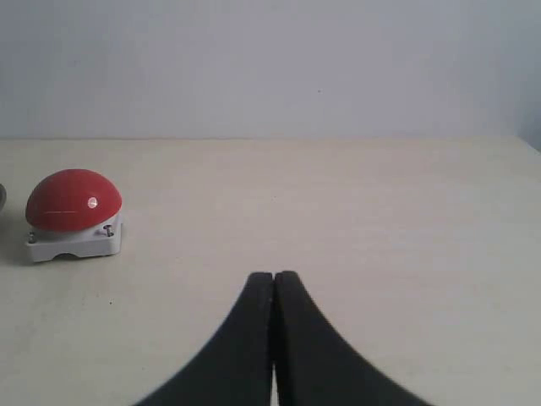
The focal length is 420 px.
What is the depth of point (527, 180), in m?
0.585
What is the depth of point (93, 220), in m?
0.404
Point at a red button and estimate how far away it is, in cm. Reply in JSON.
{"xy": [73, 200], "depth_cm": 39.1}
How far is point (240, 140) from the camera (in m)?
0.682
